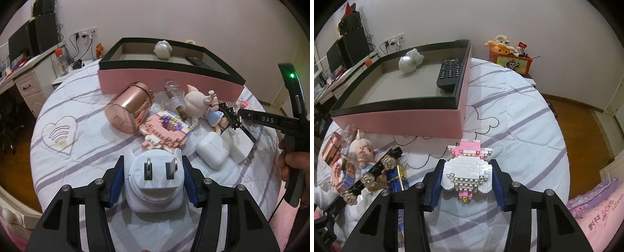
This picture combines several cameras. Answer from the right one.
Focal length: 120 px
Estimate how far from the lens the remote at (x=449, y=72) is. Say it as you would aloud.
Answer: nineteen centimetres
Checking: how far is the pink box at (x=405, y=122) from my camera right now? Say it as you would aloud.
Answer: twelve centimetres
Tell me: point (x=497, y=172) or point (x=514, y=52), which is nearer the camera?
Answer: point (x=497, y=172)
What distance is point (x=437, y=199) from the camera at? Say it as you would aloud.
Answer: seven centimetres
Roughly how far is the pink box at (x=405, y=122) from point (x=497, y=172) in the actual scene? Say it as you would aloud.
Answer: eleven centimetres
